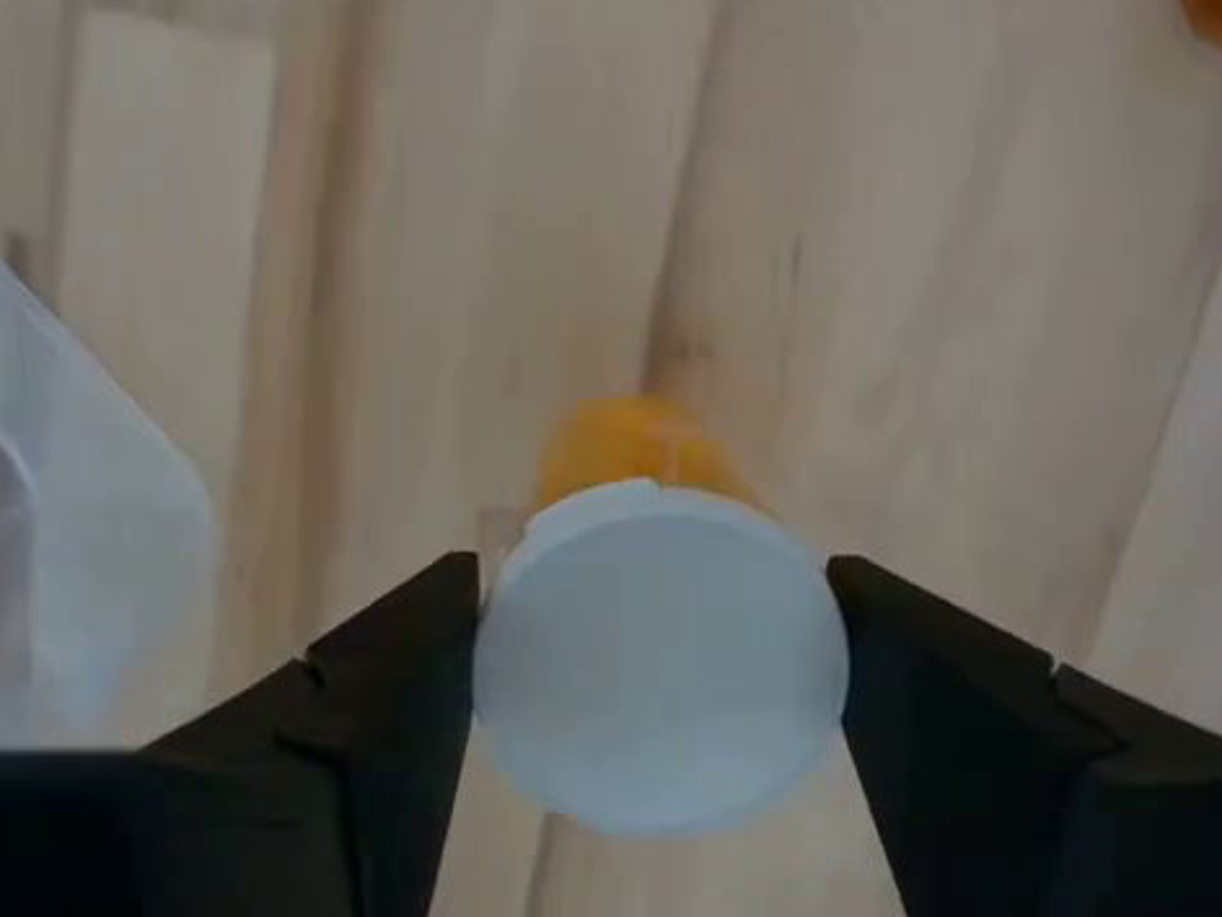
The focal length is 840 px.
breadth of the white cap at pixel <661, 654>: 4 centimetres.
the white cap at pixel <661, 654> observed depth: 9 centimetres.
